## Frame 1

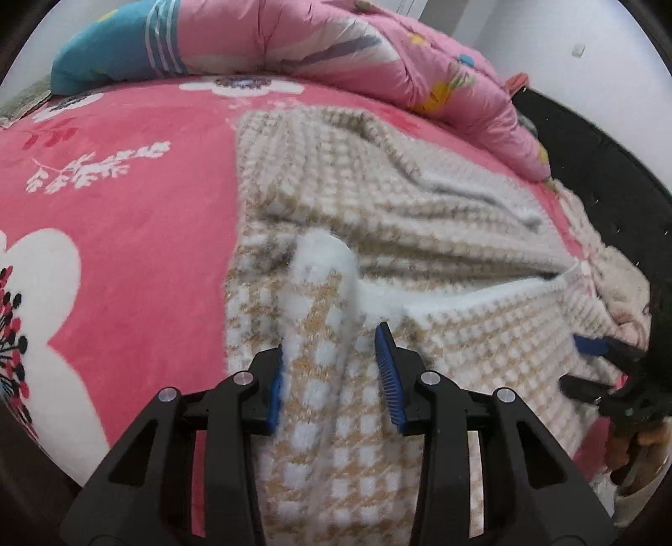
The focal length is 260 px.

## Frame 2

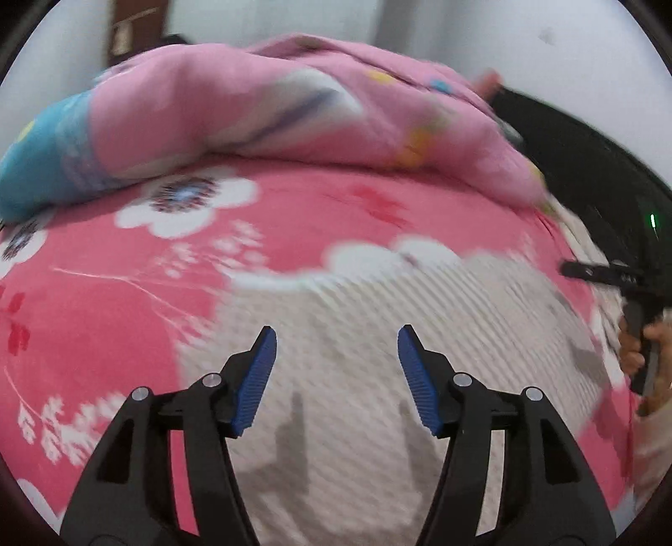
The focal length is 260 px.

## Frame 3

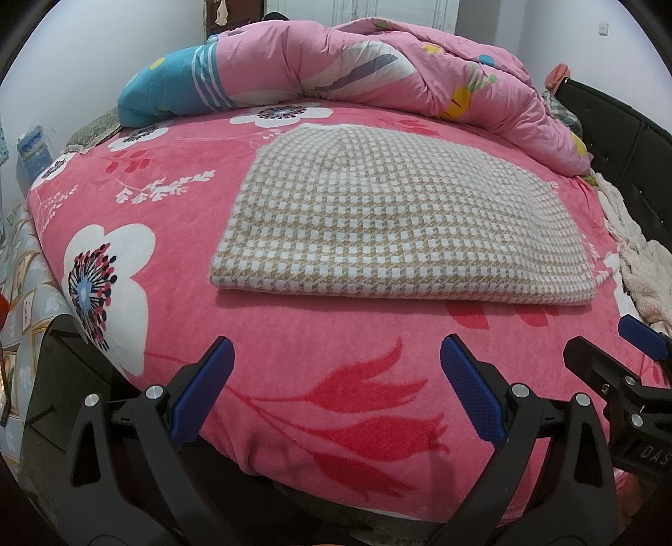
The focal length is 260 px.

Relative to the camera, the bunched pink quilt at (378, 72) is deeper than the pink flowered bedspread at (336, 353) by 0.34 m.
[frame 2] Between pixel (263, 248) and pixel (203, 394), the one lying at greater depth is pixel (263, 248).
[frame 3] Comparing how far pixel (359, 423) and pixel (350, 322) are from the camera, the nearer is pixel (359, 423).
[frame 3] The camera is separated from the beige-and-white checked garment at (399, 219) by 0.23 m.
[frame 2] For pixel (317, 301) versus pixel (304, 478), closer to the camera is pixel (304, 478).
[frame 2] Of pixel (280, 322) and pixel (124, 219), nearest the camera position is pixel (280, 322).
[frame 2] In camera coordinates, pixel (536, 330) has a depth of 0.21 m.
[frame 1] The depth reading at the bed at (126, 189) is 0.14 m.
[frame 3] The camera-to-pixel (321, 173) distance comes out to 0.27 m.
